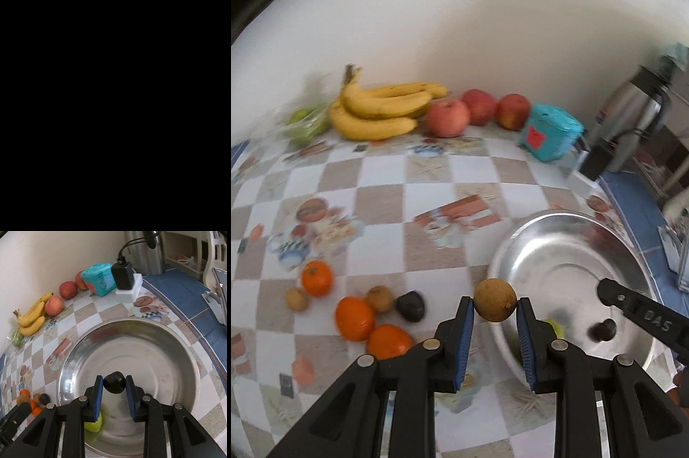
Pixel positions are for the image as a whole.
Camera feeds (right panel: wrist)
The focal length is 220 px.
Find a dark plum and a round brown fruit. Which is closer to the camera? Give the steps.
Dark plum: at (411, 306), depth ≈ 17.8 cm
Round brown fruit: at (495, 299), depth ≈ 11.9 cm
Depths: 11.9 < 17.8
Answer: round brown fruit
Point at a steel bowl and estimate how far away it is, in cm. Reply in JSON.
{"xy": [506, 243], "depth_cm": 22.1}
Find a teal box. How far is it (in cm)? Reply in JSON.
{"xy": [549, 131], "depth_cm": 31.9}
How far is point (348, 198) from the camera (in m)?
0.233
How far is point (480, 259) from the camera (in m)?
0.241
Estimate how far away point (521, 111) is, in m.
0.369
